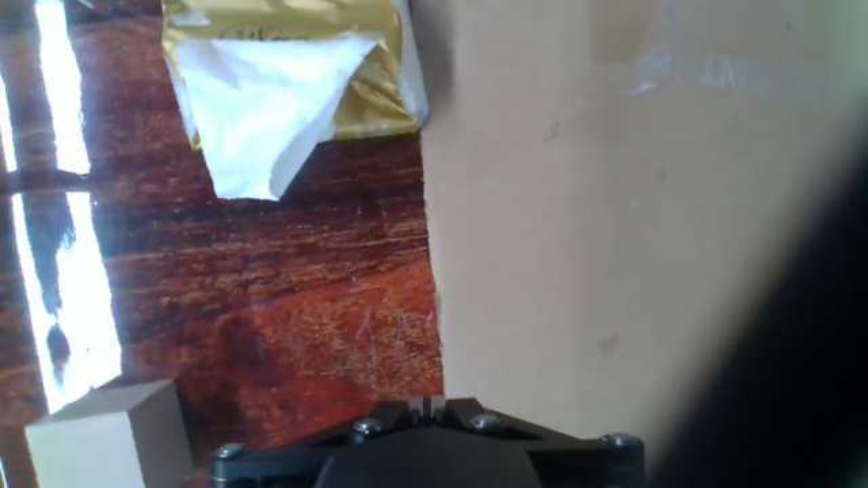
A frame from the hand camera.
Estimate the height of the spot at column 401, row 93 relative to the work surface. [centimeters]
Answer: 3.4 cm
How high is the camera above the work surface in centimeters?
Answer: 38.4 cm
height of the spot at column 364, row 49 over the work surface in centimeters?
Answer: 5.6 cm
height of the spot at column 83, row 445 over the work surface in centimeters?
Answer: 6.0 cm
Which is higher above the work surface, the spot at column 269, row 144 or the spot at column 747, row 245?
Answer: the spot at column 269, row 144
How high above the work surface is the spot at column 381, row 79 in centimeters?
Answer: 3.4 cm
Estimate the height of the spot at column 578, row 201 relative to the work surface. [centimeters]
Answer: 0.0 cm
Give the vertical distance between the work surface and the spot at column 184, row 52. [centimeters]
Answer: 5.5 cm
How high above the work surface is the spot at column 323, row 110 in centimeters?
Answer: 5.0 cm
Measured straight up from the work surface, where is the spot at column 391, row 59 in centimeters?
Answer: 4.8 cm
